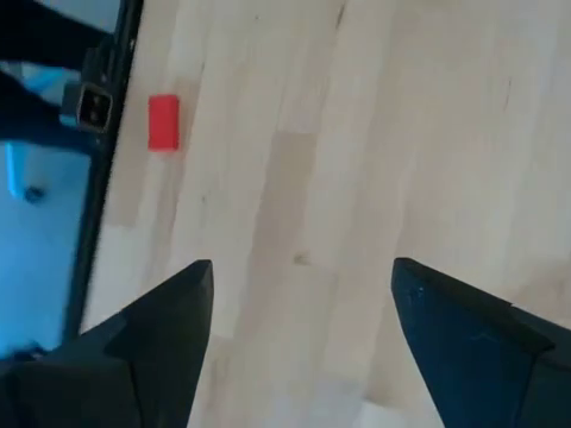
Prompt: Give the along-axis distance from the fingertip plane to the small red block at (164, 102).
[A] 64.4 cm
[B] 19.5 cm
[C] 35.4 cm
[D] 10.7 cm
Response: [C] 35.4 cm

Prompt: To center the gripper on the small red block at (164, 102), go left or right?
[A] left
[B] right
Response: [A] left

